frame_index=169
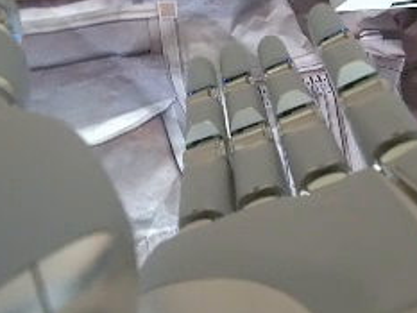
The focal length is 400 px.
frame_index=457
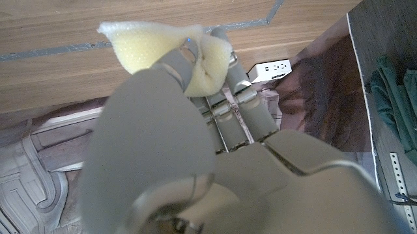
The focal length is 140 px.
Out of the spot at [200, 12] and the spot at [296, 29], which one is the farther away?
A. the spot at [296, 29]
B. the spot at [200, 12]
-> A. the spot at [296, 29]
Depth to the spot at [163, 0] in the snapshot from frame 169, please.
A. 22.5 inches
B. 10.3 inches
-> A. 22.5 inches
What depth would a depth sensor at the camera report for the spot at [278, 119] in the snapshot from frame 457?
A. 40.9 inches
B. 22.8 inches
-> B. 22.8 inches
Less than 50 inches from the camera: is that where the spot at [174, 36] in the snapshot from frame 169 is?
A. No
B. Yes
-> B. Yes
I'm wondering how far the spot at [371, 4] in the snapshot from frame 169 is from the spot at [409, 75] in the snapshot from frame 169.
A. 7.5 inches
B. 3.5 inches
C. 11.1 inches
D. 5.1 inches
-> D. 5.1 inches
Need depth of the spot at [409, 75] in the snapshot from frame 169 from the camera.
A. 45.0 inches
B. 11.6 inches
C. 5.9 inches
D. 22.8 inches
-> D. 22.8 inches
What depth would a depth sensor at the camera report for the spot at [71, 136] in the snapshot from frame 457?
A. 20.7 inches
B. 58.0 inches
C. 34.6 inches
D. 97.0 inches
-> A. 20.7 inches
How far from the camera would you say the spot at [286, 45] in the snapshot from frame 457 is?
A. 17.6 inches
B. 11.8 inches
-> A. 17.6 inches
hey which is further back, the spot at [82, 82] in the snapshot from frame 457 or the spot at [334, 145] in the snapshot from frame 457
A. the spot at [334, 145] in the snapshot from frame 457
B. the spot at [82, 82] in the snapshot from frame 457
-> A. the spot at [334, 145] in the snapshot from frame 457
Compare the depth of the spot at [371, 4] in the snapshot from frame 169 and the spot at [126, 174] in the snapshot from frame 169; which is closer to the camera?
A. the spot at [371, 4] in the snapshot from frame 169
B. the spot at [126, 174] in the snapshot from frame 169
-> A. the spot at [371, 4] in the snapshot from frame 169
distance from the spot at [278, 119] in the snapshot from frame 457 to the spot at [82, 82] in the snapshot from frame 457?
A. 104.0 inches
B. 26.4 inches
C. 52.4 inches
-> B. 26.4 inches
